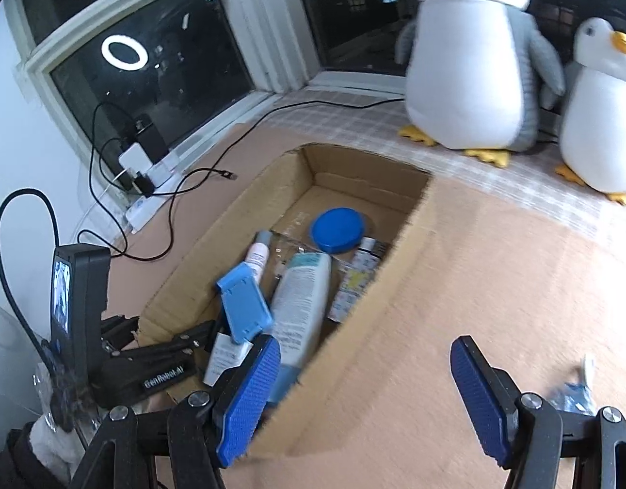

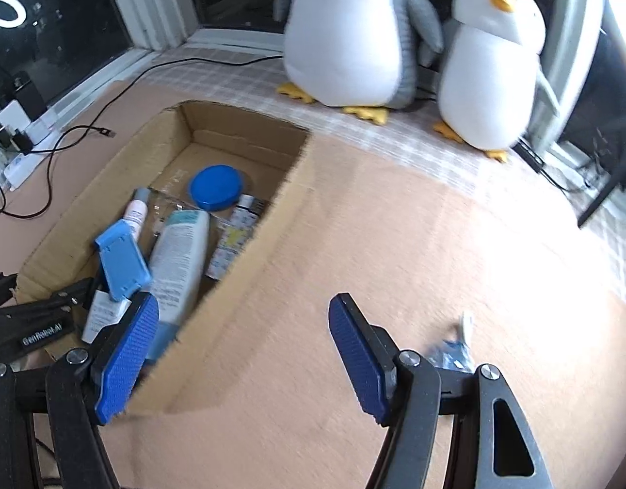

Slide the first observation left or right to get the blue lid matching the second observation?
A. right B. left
B. left

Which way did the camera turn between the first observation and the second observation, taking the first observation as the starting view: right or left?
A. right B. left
A. right

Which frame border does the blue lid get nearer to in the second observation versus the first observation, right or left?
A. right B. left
B. left

